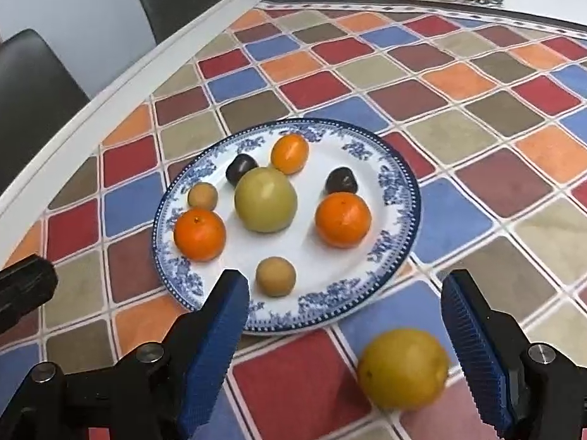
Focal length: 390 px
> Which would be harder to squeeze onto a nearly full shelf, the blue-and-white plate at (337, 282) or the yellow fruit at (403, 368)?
the blue-and-white plate
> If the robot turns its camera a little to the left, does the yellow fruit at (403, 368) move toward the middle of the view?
no
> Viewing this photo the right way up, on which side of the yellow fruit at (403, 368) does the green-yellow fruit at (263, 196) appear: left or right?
left
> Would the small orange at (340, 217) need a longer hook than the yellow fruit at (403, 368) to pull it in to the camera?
yes
